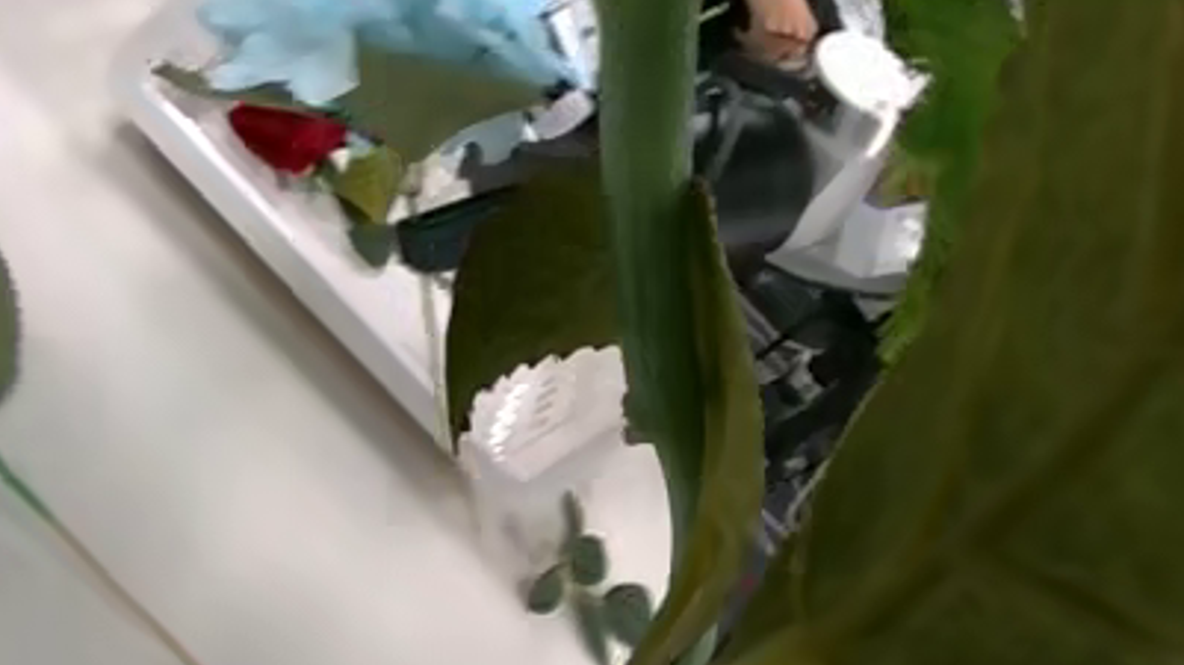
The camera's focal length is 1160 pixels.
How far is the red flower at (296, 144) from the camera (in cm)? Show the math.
Real size ≈ 6.2 cm
Edges: (234, 132), (332, 151)
Size in the image = √((332 − 234)² + (151 − 132)²) = 100 px
Distance from the camera = focal length × real size ÷ size in the image = 1160 × 6.2 ÷ 100 = 71.9 cm
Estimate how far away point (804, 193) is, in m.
0.577
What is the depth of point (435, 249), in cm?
50.0
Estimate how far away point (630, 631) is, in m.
0.802
